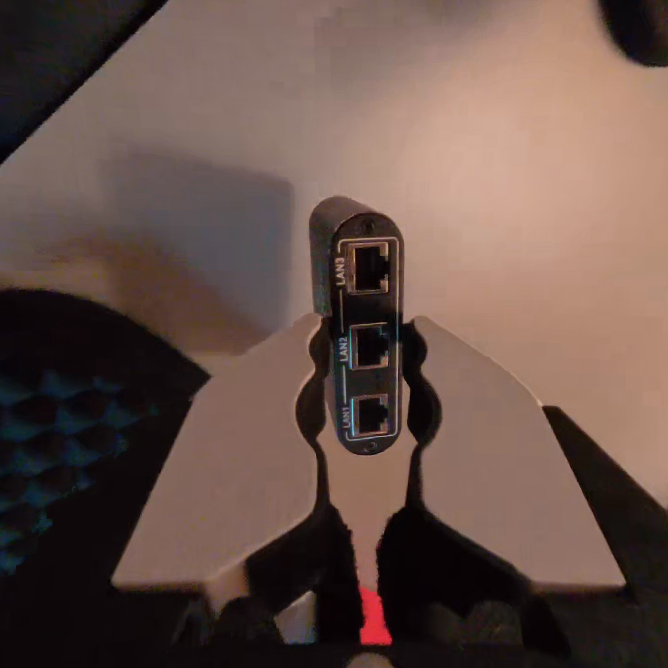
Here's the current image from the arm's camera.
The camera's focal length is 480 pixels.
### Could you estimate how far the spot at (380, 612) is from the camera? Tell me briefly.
The spot at (380, 612) lies at roughly 0.308 m from the camera.

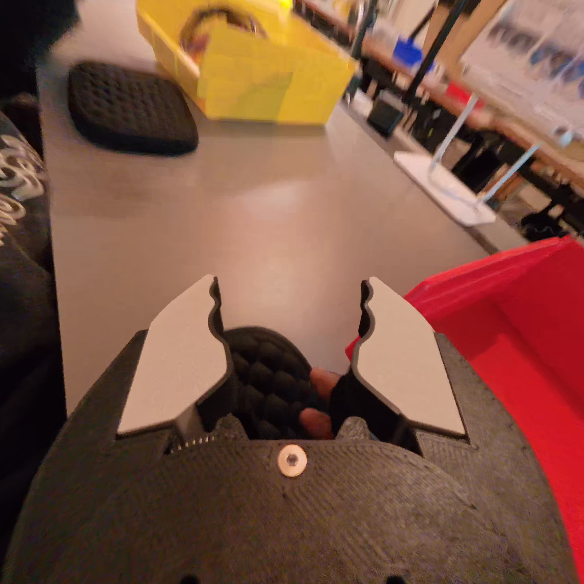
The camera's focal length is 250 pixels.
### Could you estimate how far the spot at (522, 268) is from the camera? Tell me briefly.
The spot at (522, 268) lies at roughly 0.270 m from the camera.

